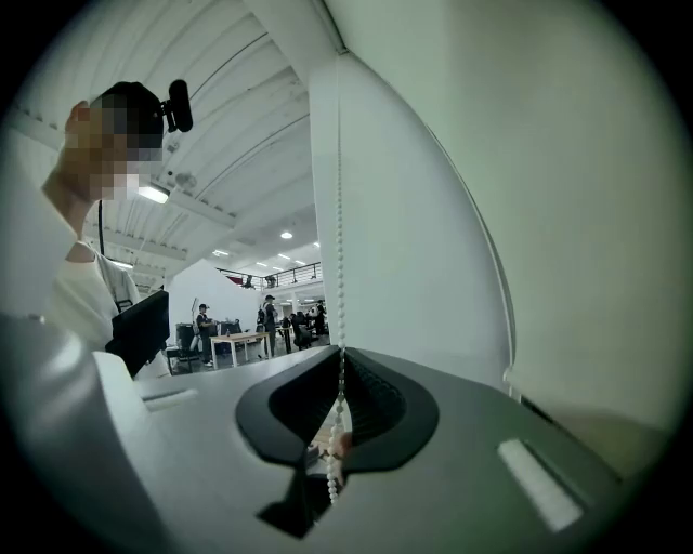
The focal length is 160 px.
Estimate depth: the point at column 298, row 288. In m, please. 4.30 m.
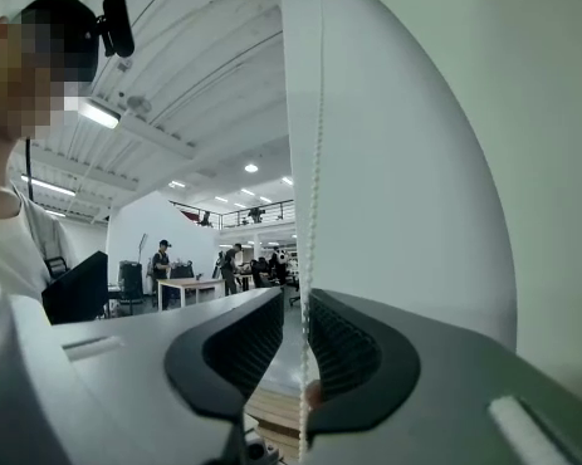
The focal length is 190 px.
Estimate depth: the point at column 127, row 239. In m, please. 3.27 m.
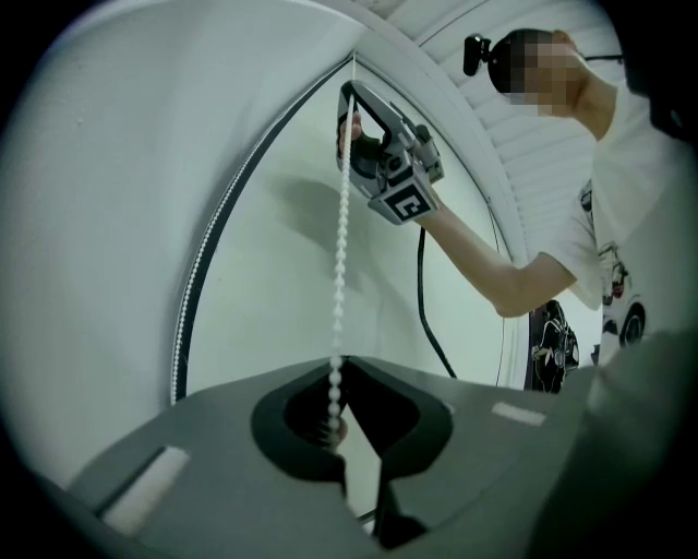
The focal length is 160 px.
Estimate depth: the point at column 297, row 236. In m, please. 0.20 m.
